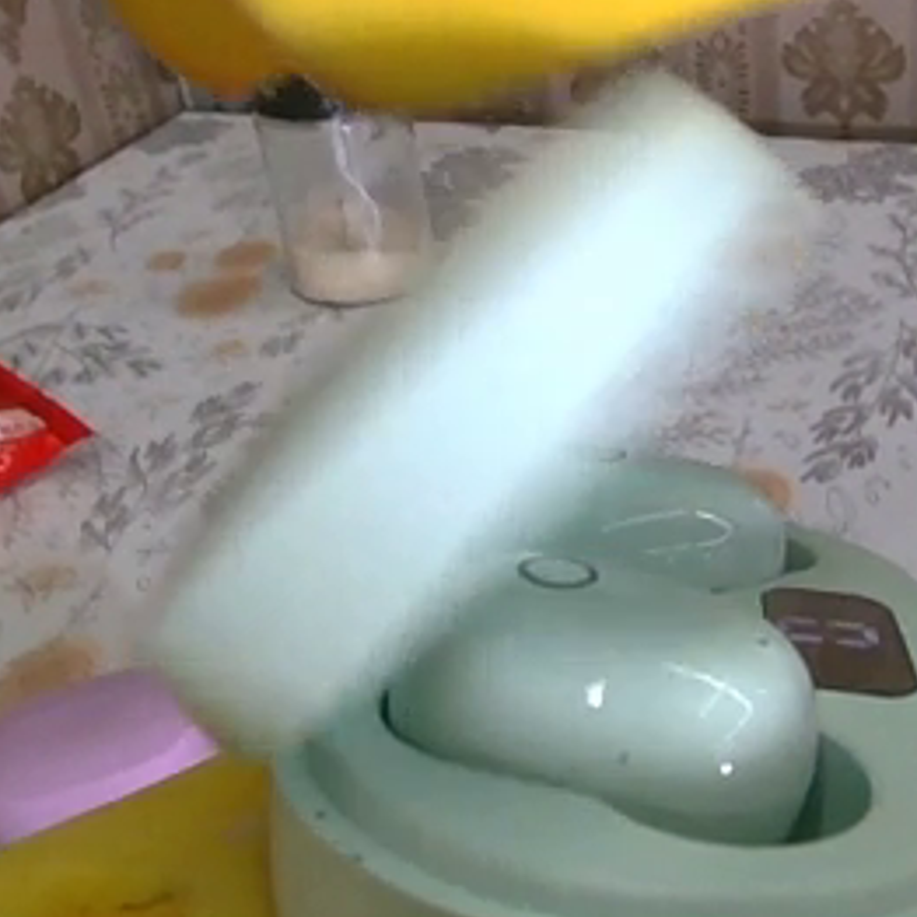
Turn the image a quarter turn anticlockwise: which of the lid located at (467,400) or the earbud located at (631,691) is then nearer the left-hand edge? The lid
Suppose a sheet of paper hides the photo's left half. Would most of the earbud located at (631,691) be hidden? No
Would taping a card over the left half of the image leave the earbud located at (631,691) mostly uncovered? Yes
